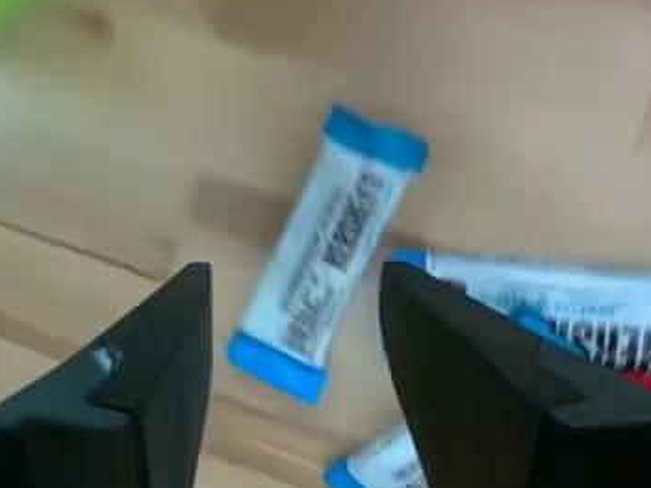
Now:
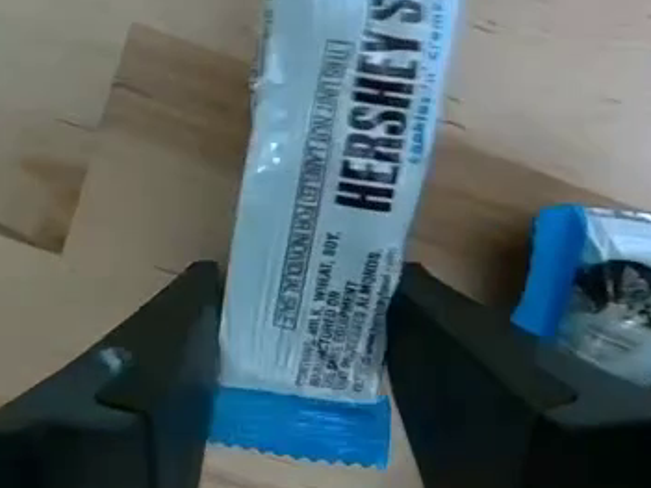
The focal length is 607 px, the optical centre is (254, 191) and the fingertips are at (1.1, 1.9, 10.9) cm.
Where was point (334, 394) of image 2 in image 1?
[296, 353]
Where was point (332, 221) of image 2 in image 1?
[317, 268]
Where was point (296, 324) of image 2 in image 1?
[288, 312]
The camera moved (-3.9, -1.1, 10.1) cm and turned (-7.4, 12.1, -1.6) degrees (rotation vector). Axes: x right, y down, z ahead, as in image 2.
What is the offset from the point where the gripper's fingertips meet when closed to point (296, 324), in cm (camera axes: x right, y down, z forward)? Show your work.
In image 1: (288, 312)
Lens distortion: small
Corrected for the turn = (288, 312) rotated by (7.4, -12.1, 1.6) degrees = (157, 232)
Disparity in x = 157 − 296 = -139 px
Pixels from centre = 157 − 254 = -97 px
Depth = (focal length × move right − pixels from centre × move ahead) / disparity = (607 × (-3.9) − (-97) × 10.1) / (-139) = (-2367.3 − (-979.7)) / (-139) = -1387.6 / (-139) = 10.0 cm
Right of the camera = (x − centre x) × depth / focal length = (296 − 254) × 10.0 / 607 = 0.7 cm
Down from the camera = (y − centre y) × depth / focal length = (324 − 191) × 10.0 / 607 = 2.2 cm
Offset = (right, down, depth) − fingertips = (0.7, 2.2, 10.0) − (1.1, 1.9, 10.9) = (-0.4, 0.3, -0.9) cm
Between the fingers? yes
